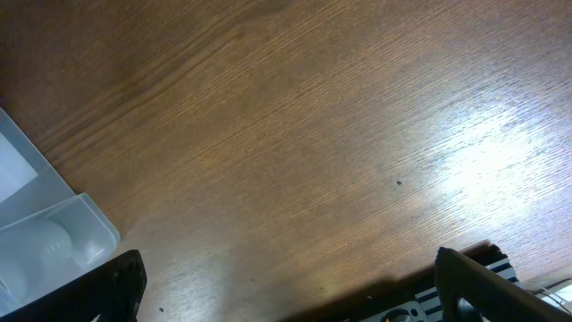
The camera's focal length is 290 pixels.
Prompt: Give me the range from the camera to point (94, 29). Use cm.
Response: 27.2

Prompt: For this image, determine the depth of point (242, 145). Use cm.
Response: 29.6

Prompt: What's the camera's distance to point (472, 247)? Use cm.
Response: 31.4

